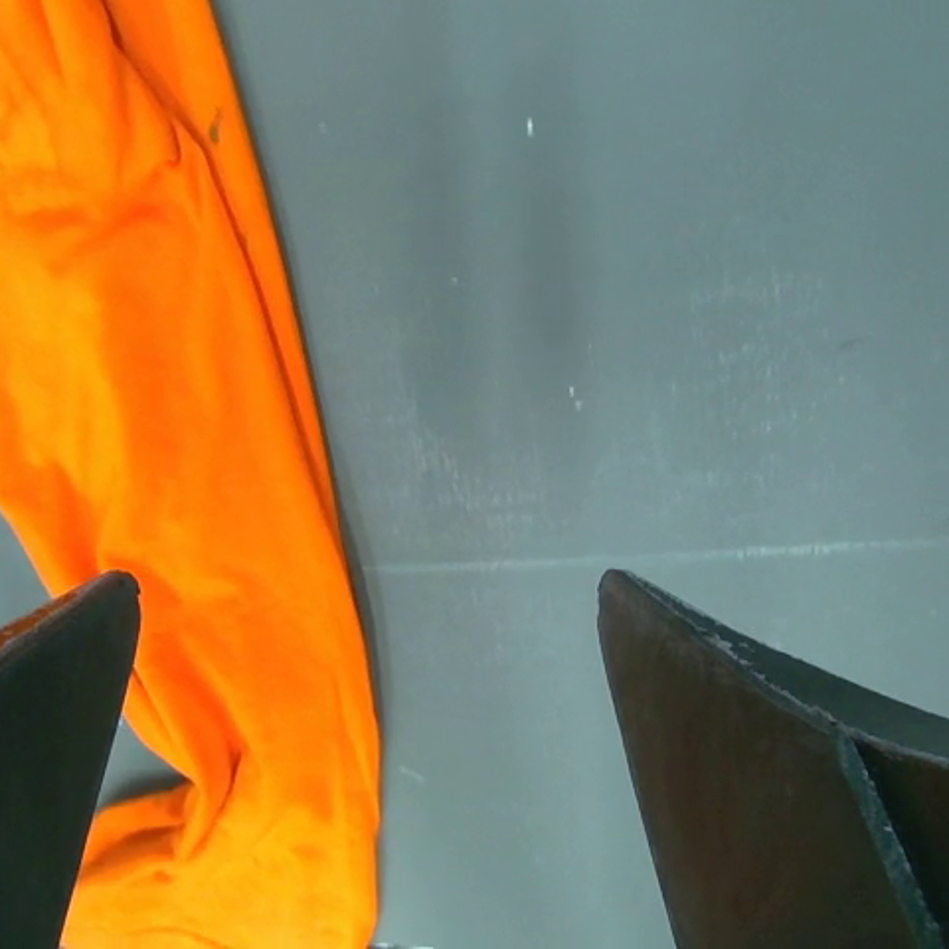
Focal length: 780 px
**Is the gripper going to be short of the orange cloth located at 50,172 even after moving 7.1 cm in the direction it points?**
yep

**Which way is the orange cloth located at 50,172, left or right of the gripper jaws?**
left

